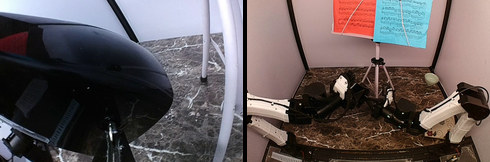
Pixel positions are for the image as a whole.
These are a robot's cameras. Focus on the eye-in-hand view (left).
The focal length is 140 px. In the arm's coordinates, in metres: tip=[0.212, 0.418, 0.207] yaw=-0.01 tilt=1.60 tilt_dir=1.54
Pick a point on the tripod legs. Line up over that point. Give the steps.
Tripod legs: pixel (230, 47)
Going straight down, the gripper lands at: (113, 136)
Gap right in the image ≈ 0.116 m
Gap up in the image ≈ 0.025 m
Image right, in the arm's axes = (cos(yaw), sin(yaw)) = (cos(-0.01), sin(-0.01)) = (1.000, -0.010)
Image up, in the arm's axes = (-sin(yaw), cos(yaw)) = (0.010, 1.000)
Move = gap right × image right + gap up × image up = 0.116 × (1.000, -0.010) + 0.025 × (0.010, 1.000) = (0.116, 0.024) m
New position = tip + move = (0.212, 0.418) + (0.116, 0.024) = (0.328, 0.442) m
Distance to move = √(0.116² + 0.024²) = 0.118 m
Lined up already (within 0.02 m)? 0.118 ≥ 0.02, so no
